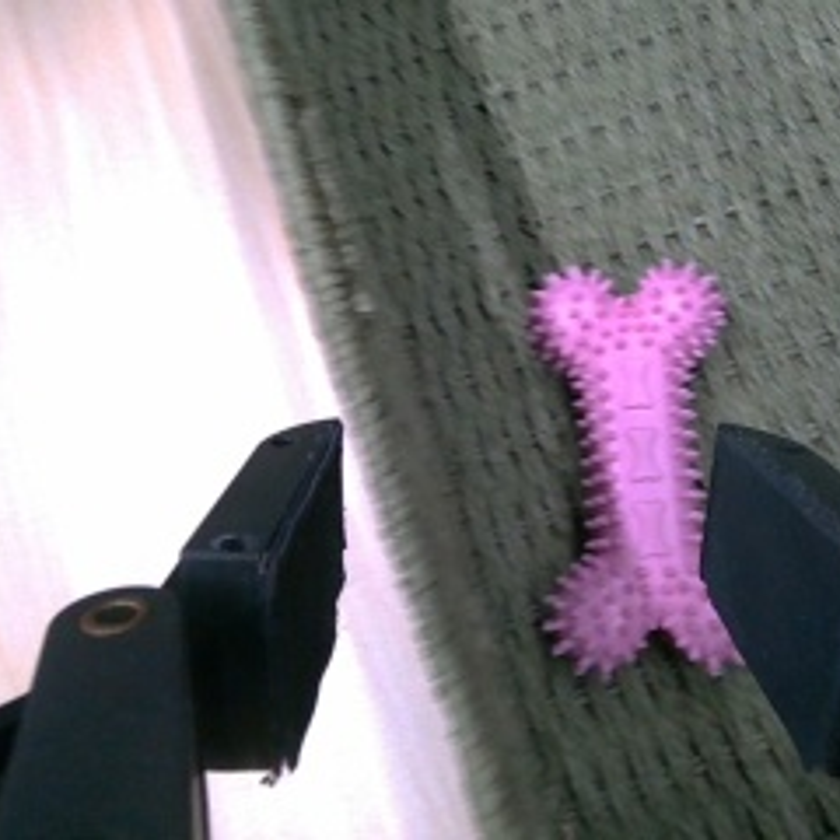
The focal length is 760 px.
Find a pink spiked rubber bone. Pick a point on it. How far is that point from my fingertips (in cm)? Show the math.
Where the fingertips would meet: at (509, 478), depth ≈ 11.2 cm
Pink spiked rubber bone: at (628, 341), depth ≈ 21.8 cm
Ahead = object depth - fingertip depth = 21.8 - 11.2 = 10.6 cm
Right of the fingertips ≈ 4.3 cm
Down from the fingertips ≈ -3.1 cm
Total distance = √(ahead² + right² + down²) = √(10.6² + 4.3² + (-3.1)²) = 11.9 cm
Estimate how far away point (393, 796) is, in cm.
23.3
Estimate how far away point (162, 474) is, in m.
0.265
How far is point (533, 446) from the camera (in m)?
0.244
